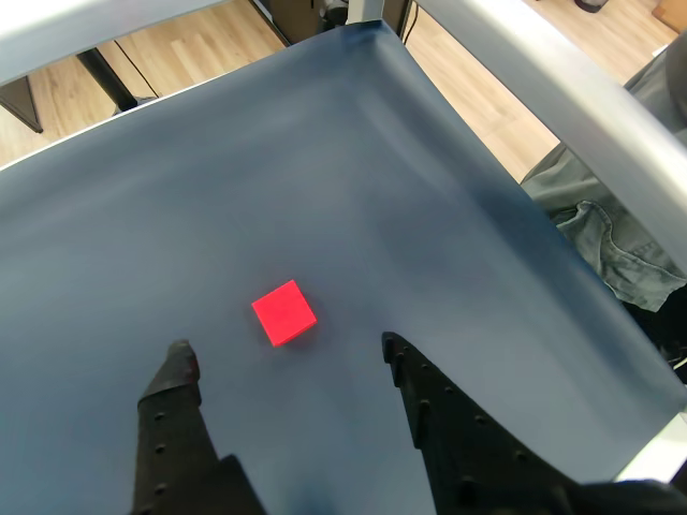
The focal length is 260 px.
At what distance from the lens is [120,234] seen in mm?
191

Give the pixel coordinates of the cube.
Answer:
(284,311)

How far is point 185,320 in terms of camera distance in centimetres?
17.6

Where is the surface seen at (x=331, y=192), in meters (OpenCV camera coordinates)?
(-0.004, -0.050, 0.205)

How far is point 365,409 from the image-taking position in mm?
165

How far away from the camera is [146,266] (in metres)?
0.186

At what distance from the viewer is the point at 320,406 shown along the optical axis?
16.5 centimetres

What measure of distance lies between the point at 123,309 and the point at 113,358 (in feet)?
0.103

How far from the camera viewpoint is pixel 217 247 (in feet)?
0.624

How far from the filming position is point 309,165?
21.1 cm

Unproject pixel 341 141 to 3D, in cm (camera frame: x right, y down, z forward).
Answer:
(0.5, -9.6, 21.9)

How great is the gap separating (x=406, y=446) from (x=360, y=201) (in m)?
0.166

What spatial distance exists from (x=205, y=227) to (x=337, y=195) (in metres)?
0.101

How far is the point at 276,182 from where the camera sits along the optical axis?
206 millimetres

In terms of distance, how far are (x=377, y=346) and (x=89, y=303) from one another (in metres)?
0.197
